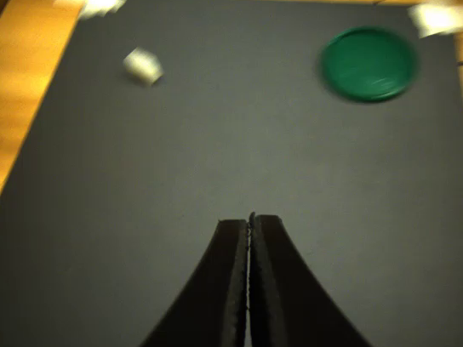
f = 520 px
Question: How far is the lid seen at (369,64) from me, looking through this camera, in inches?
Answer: 18.4

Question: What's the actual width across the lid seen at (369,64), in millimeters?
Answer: 86

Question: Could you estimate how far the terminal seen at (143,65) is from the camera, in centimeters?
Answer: 48.2

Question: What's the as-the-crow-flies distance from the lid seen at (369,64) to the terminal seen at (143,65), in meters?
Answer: 0.207

